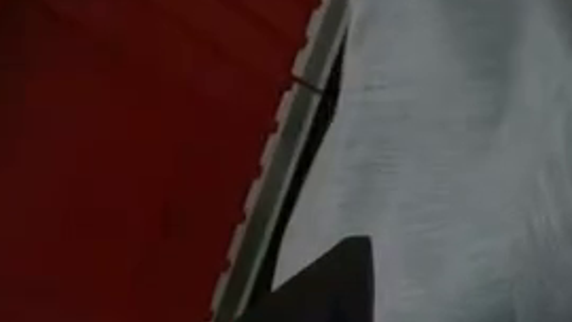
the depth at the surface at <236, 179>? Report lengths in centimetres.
It's 44.7 centimetres away.
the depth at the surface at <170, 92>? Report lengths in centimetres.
It's about 40.7 centimetres away.
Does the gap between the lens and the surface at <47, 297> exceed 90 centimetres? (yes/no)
No.
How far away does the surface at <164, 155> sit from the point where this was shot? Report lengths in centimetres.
The surface at <164, 155> sits about 41.0 centimetres away.
